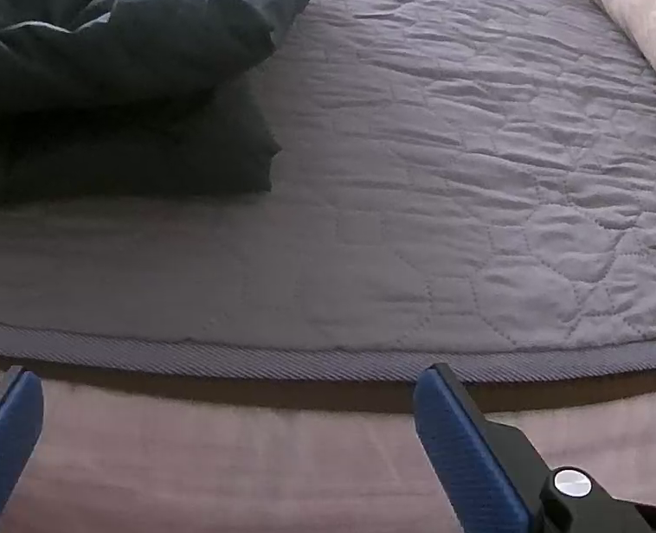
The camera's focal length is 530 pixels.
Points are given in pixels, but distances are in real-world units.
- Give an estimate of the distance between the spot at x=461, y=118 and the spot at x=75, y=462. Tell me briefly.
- About 0.258 m apart.
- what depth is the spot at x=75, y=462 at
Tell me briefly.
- 0.167 m or so.
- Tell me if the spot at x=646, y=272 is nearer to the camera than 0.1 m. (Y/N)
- N.
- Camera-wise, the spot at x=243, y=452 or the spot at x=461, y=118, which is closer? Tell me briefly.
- The spot at x=243, y=452, I think.
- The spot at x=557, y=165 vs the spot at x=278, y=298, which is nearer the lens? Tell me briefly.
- It looks like the spot at x=278, y=298 is nearer.
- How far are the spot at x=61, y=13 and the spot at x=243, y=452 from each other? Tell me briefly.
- Somewhere around 0.167 m.
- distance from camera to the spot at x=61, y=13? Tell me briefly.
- It's 0.150 m away.
